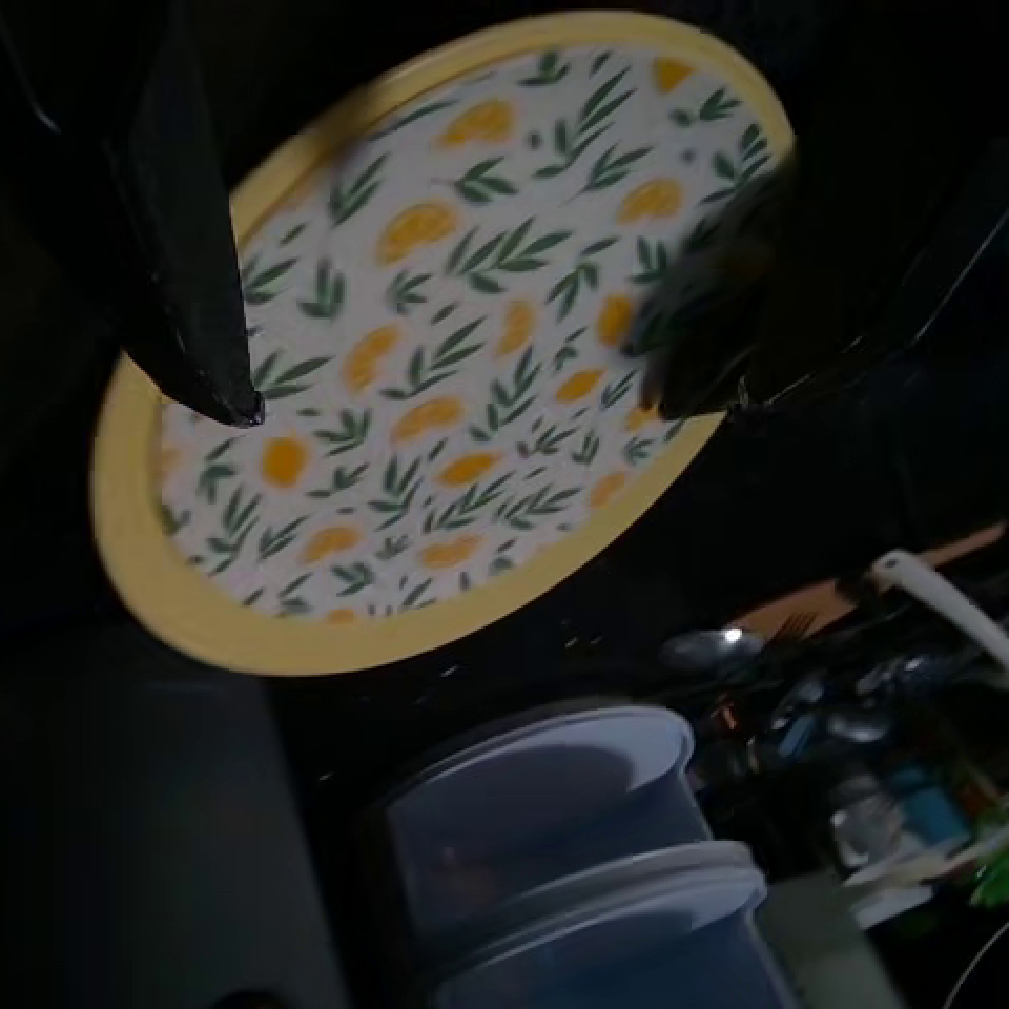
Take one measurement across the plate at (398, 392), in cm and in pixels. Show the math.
Physical size ≈ 17.9 cm
Edge pixels: (157, 634), (735, 56)
Apparent size = sqrt((735 - 157)^2 + (634 - 56)^2) = 817 px
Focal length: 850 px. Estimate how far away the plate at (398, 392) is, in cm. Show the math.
Distance from the camera = focal length * physical size / apparent size = 850 * 17.9 / 817 = 18.6 cm
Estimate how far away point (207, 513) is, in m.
0.197
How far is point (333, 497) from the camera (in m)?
0.213
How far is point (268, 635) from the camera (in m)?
0.235
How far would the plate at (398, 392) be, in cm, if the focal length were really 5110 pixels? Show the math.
Distance from the camera = focal length * physical size / apparent size = 5110 * 17.9 / 817 = 112.0 cm
